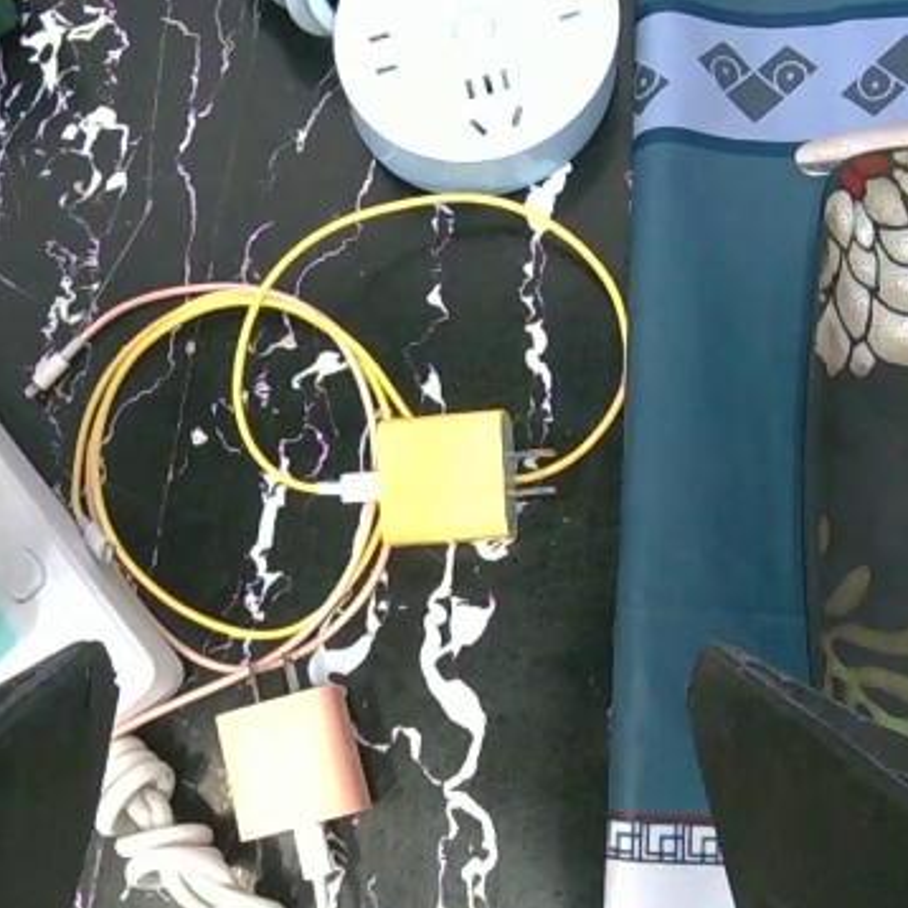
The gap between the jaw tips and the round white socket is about 27.7 centimetres.
